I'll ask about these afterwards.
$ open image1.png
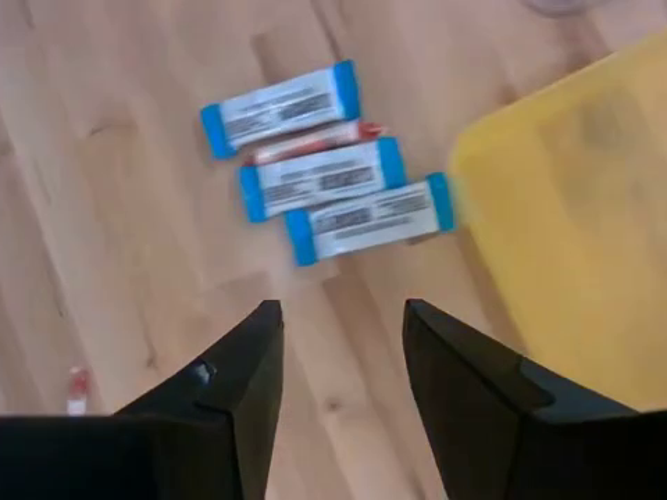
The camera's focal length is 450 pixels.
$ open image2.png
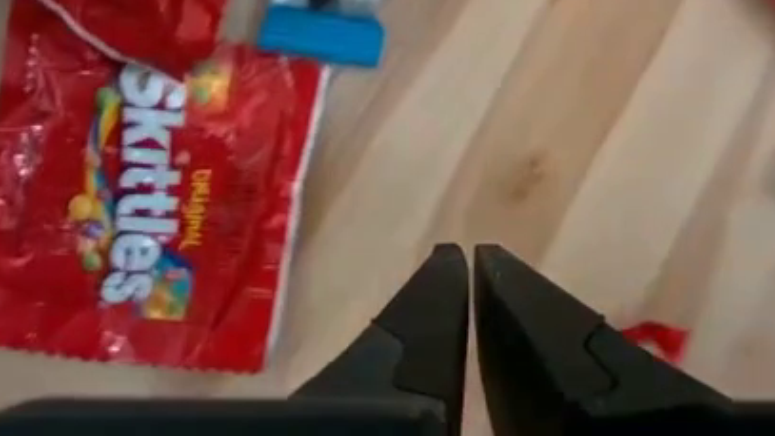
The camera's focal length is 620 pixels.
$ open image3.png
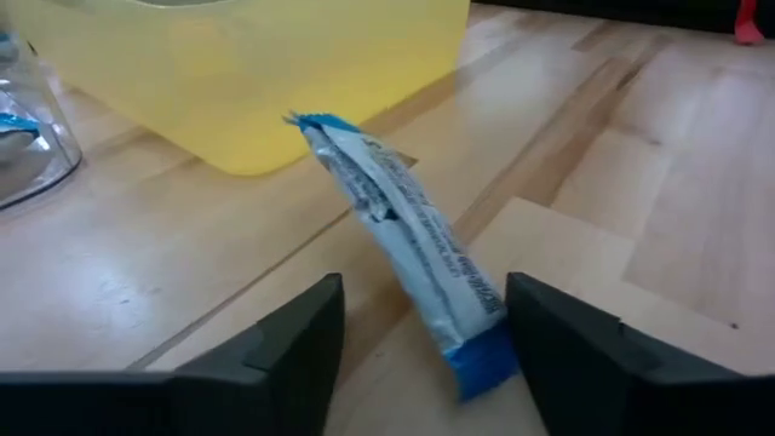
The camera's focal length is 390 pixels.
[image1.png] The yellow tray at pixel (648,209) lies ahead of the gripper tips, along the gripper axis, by 14.3 centimetres.
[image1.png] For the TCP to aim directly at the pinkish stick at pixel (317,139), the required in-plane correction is 0.8 centimetres to the left and 2.2 centimetres up.
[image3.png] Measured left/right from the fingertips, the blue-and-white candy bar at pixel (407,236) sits 0.6 centimetres to the left.
